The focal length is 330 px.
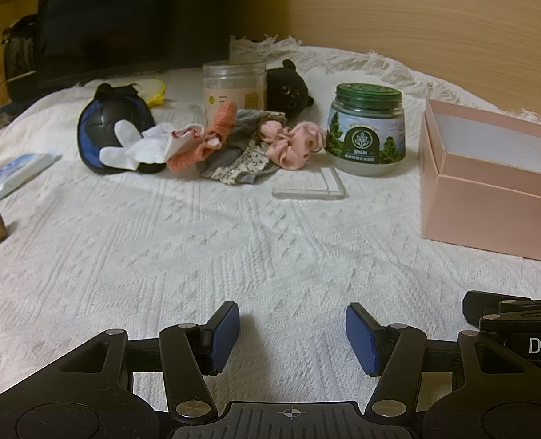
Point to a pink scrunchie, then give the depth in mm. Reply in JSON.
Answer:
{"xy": [294, 144], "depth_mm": 326}

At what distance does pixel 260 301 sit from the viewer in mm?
189

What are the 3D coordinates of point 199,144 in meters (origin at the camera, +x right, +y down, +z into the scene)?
(-0.069, -0.072, 0.311)

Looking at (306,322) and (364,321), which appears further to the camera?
(306,322)

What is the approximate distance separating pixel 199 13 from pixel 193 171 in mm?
294

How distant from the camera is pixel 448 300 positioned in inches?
7.02

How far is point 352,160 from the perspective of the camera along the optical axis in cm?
31.4

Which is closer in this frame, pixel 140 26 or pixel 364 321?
pixel 364 321

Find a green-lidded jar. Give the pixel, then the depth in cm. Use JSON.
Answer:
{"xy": [367, 130], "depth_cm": 29.8}

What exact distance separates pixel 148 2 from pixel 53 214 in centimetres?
43.6

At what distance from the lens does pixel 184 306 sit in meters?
0.188

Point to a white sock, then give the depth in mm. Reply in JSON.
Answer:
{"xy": [143, 148], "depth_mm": 321}

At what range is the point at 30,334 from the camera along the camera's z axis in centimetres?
16.3

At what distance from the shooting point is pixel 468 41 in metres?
0.370

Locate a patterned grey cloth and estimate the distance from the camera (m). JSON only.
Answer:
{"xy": [240, 165], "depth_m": 0.333}

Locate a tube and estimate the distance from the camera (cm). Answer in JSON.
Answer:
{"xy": [12, 174], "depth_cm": 34.5}

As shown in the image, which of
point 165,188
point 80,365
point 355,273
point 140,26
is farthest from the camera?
point 140,26

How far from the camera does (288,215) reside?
0.879ft

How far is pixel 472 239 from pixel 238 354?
0.612 feet

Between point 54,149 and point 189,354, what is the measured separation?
486 mm

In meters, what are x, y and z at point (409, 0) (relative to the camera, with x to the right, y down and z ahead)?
(0.201, -0.332, 0.389)

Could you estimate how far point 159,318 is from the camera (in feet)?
0.589

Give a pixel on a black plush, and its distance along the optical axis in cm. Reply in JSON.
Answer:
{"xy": [287, 88], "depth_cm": 39.9}
